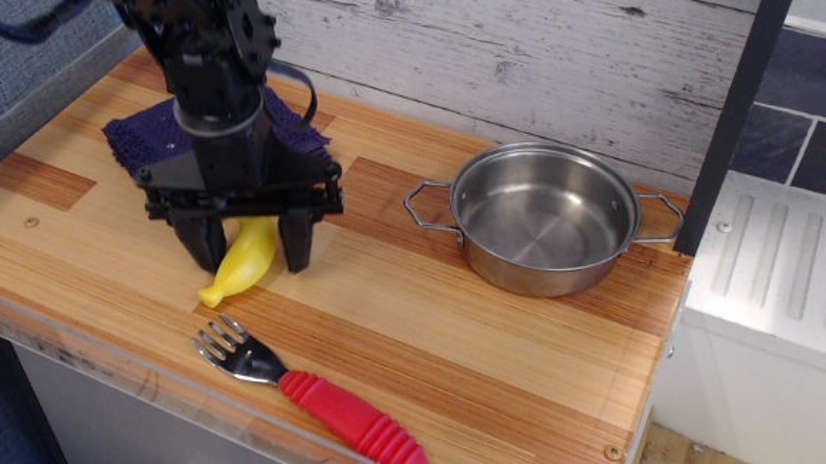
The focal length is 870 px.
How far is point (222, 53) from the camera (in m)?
0.357
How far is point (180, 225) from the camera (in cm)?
43.6
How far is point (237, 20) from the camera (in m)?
0.342
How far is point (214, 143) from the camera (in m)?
0.394
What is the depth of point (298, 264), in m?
0.457
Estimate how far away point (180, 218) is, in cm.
43.1
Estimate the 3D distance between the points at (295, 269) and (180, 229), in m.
0.065
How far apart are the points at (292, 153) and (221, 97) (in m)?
0.066
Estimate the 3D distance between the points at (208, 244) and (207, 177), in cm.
4.8
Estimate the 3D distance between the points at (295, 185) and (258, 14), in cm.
8.6
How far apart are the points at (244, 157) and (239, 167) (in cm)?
0.7
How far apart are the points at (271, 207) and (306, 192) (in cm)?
2.2
